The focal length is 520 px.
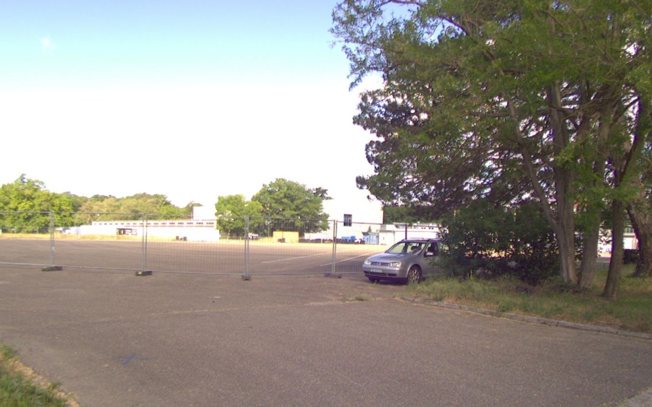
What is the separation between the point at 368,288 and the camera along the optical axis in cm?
1496

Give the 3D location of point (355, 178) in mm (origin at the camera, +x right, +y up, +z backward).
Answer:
(1200, 972, -21438)

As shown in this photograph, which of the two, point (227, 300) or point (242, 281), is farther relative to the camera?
point (242, 281)

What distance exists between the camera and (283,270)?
20.4 metres

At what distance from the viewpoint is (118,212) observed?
16.7m

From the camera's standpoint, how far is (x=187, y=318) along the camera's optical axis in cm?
861

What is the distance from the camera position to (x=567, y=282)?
12.3 meters

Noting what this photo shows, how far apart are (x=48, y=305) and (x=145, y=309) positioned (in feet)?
6.36

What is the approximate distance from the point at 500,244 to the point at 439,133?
10.2ft

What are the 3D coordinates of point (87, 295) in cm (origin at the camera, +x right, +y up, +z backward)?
(-528, -195, -1104)

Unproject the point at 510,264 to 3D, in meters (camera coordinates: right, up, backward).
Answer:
(5.07, -1.62, -14.57)

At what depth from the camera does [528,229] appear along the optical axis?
13151 mm

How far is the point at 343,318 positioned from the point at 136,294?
529 centimetres

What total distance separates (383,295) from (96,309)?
23.6ft

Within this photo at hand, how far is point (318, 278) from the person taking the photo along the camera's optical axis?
17.4m

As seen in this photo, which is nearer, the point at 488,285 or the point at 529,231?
the point at 488,285

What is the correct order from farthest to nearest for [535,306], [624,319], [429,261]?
[429,261] > [535,306] > [624,319]

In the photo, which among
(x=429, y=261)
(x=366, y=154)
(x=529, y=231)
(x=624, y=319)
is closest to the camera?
(x=624, y=319)

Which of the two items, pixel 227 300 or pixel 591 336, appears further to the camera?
pixel 227 300

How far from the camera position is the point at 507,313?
35.1ft

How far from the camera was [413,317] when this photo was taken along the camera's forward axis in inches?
377

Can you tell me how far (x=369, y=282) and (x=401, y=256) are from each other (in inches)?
50.7

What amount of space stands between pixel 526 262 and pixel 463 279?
6.01ft
